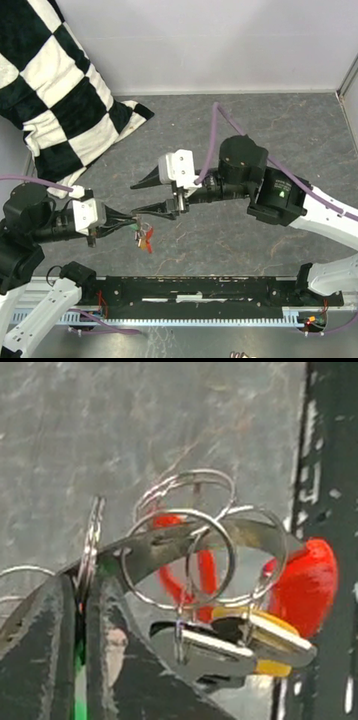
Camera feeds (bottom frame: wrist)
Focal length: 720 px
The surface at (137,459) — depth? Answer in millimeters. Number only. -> 529
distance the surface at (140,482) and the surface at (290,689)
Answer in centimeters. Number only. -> 17.5
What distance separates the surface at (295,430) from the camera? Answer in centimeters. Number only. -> 52.9
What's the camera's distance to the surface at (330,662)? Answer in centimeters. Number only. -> 45.8
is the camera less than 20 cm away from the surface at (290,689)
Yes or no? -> No
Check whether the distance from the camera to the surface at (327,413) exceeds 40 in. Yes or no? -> No
